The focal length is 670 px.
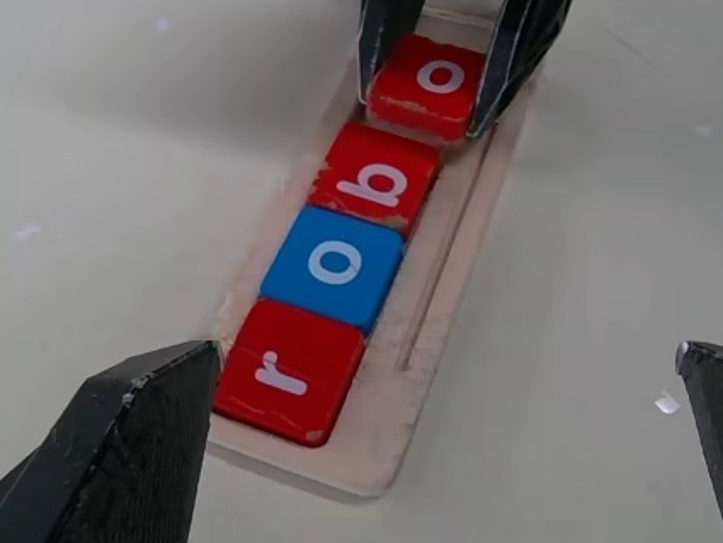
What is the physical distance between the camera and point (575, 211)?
0.195 metres

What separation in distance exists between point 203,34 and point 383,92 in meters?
0.077

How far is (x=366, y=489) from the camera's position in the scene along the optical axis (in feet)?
0.517

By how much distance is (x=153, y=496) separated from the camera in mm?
75

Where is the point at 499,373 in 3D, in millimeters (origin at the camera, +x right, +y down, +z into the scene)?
(36, 27, 171)

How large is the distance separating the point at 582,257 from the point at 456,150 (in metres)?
0.050

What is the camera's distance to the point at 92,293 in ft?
0.623

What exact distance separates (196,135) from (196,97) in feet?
0.052

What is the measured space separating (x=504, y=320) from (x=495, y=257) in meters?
0.020

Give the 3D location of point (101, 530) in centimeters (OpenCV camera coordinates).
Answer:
(-2.5, 2.5, 6.4)

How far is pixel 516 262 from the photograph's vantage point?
18.8 cm

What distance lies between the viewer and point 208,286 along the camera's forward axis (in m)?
0.189

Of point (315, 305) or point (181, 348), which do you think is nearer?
point (181, 348)

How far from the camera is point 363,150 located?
20.0 centimetres

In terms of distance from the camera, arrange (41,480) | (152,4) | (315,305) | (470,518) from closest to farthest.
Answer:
1. (41,480)
2. (470,518)
3. (315,305)
4. (152,4)

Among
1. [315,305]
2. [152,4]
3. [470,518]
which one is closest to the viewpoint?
[470,518]

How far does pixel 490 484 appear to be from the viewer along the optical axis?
0.157 m

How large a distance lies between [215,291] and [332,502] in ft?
0.221

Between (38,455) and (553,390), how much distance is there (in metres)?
0.130

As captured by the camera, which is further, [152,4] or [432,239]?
[152,4]

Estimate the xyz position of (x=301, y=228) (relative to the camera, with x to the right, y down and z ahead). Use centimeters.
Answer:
(-1.6, -1.2, 18.8)

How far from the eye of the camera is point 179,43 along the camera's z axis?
237 mm

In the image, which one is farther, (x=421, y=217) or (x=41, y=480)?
(x=421, y=217)
